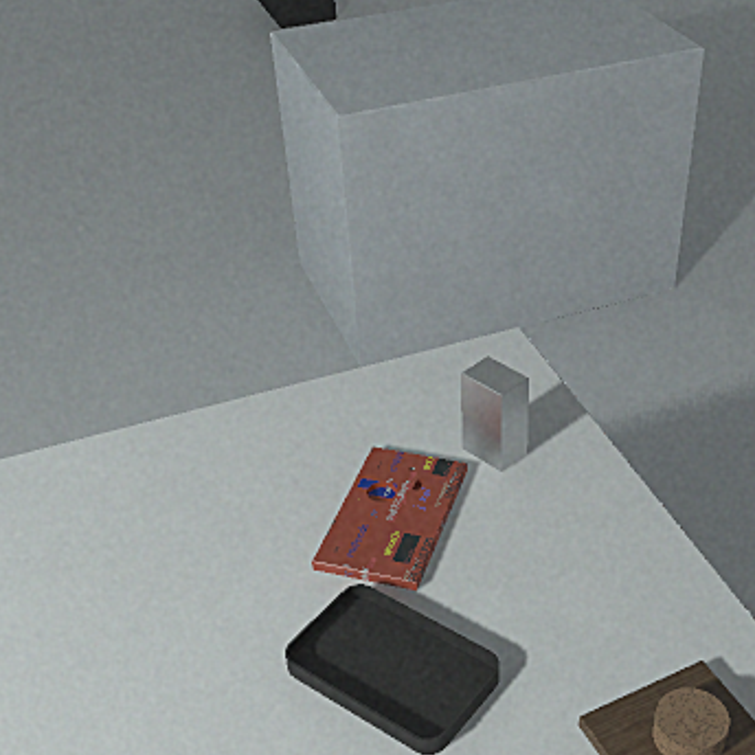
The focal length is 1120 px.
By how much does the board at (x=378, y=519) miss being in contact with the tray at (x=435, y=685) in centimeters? 1.5
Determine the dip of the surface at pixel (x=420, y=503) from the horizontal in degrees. 1
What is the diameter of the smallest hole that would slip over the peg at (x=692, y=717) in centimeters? 4.0
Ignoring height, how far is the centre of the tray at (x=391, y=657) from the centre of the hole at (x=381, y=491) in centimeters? 15.4
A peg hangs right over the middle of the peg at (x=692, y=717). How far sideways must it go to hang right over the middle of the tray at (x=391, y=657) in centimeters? 18.0
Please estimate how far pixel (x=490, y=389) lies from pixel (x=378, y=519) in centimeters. 11.9
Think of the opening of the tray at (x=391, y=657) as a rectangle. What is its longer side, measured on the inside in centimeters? 11.4
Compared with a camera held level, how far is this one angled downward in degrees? 37
